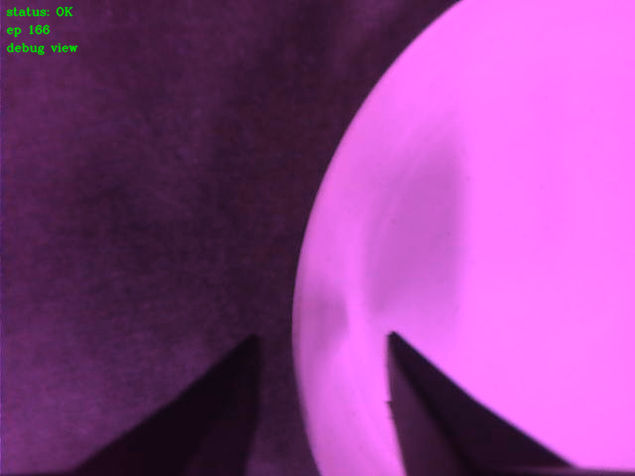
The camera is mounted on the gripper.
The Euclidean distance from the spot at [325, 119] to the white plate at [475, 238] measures six centimetres.
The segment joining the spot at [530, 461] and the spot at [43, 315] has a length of thirteen centimetres.
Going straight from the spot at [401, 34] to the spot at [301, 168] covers five centimetres.
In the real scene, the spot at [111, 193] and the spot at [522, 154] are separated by twelve centimetres, point to point.
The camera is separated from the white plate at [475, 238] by fourteen centimetres.
